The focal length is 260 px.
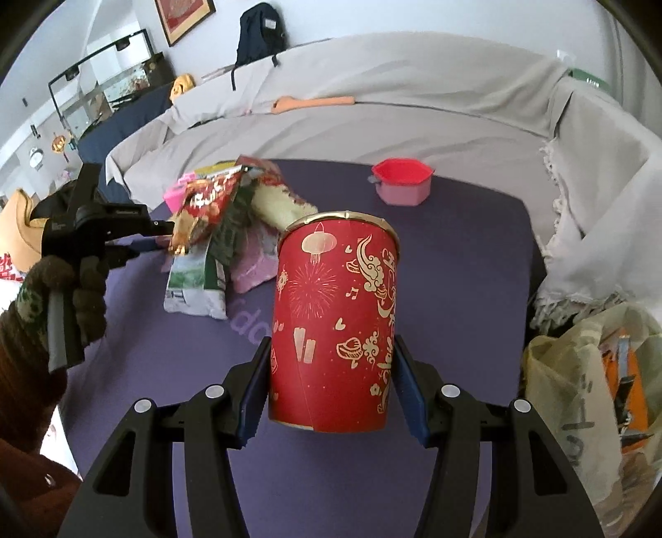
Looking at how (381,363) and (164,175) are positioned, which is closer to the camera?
(381,363)

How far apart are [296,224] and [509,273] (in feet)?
0.621

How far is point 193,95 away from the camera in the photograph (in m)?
1.186

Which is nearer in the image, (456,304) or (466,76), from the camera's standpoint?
(456,304)

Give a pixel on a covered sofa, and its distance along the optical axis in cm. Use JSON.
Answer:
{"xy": [372, 104], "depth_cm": 69.7}

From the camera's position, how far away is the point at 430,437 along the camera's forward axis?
0.062 meters

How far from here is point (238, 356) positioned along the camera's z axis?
0.177m

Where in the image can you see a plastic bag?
(579, 393)

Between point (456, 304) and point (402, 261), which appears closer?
point (456, 304)

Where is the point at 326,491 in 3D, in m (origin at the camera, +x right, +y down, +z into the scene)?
(-0.003, 0.121, 0.108)

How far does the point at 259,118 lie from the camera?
934mm

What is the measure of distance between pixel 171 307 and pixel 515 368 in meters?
0.294

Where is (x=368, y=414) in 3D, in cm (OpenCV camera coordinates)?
(1.4, 5.0, 8.5)

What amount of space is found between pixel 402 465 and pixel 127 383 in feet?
0.777

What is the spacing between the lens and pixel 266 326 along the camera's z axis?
0.192 meters

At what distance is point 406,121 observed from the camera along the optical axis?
0.535 metres

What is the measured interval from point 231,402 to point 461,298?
0.568 ft

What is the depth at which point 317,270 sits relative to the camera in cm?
9.8

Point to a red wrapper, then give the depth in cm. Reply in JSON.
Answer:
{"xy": [207, 203], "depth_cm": 20.0}

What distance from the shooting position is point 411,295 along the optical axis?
191 mm

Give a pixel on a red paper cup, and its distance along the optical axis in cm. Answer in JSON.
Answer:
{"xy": [335, 311], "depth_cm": 9.2}
